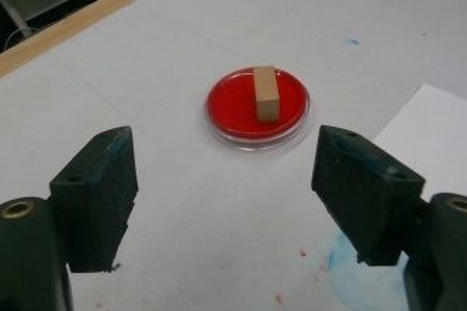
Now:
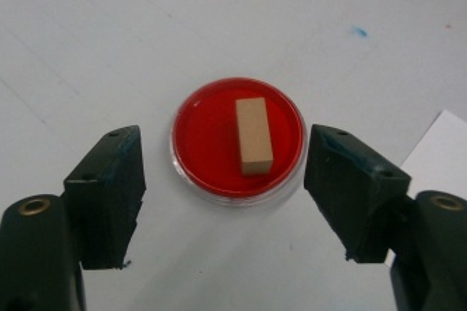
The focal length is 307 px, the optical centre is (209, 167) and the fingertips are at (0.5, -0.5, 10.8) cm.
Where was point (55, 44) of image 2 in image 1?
[126, 62]
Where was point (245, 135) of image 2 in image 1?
[258, 85]
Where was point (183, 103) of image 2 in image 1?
[215, 84]
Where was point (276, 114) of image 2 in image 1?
[285, 87]
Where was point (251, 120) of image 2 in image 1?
[263, 76]
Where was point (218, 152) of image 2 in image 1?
[240, 111]
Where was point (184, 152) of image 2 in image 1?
[215, 112]
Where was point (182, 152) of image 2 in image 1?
[213, 113]
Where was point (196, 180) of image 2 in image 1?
[222, 128]
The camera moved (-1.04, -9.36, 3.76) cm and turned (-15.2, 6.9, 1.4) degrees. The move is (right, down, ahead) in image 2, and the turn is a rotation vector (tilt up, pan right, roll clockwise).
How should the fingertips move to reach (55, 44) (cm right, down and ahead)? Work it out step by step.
Same point in image 1: (126, 62)
Lens distortion: small
Without the rotation = (126, 62) rotated by (15.2, -6.9, -1.4) degrees = (65, -46)
Shift in y = -46 - 44 = -90 px
Pixels from centre = -46 - 167 = -213 px
Depth = (focal length × move down - pixels from centre × move ahead) / shift = (307 × (-9.36) - (-213) × 3.76) / (-90) = (-2873.52 - (-800.88)) / (-90) = -2072.64 / (-90) = 23.0 cm
Right of the camera ≈ -11.7 cm
Down from the camera ≈ -9.4 cm
Offset = (right, down, depth) - fingertips = (-11.7, -9.4, 23.0) - (0.5, -0.5, 10.8) = (-12.2, -8.9, 12.2) cm
Would the fingertips close on that exact spot? no
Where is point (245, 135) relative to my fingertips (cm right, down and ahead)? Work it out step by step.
Same point in image 1: (258, 85)
Lens distortion: small
Without the rotation = (258, 85) rotated by (15.2, -6.9, -1.4) degrees = (221, -11)
Shift in y = -11 - 135 = -146 px
Pixels from centre = -11 - 167 = -178 px
Depth = (focal length × move down - pixels from centre × move ahead) / shift = (307 × (-9.36) - (-178) × 3.76) / (-146) = (-2873.52 - (-669.28)) / (-146) = -2204.24 / (-146) = 15.1 cm
Right of the camera = (x - centre x) × depth / focal length = (245 - 209) × 15.1 / 307 = 1.8 cm
Down from the camera = (y - centre y) × depth / focal length = (135 - 167) × 15.1 / 307 = -1.6 cm
Offset = (right, down, depth) - fingertips = (1.8, -1.6, 15.1) - (0.5, -0.5, 10.8) = (1.3, -1.1, 4.3) cm
Would the fingertips close on that exact spot? no
